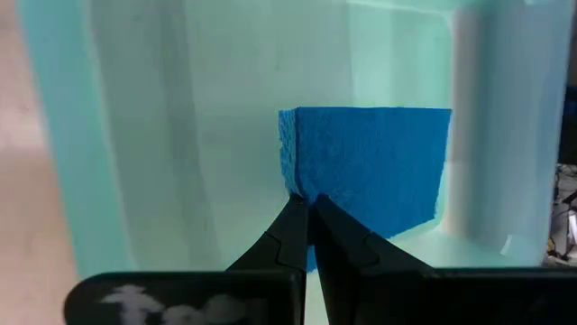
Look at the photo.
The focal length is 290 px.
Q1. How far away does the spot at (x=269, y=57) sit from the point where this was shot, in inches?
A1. around 6.0 inches

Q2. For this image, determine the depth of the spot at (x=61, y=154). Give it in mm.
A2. around 116 millimeters

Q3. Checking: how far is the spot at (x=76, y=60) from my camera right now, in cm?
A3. around 11.4 centimeters

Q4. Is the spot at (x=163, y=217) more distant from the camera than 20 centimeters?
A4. no

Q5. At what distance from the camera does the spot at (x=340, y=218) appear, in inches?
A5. around 3.3 inches

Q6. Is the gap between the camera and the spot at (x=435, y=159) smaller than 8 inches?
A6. yes

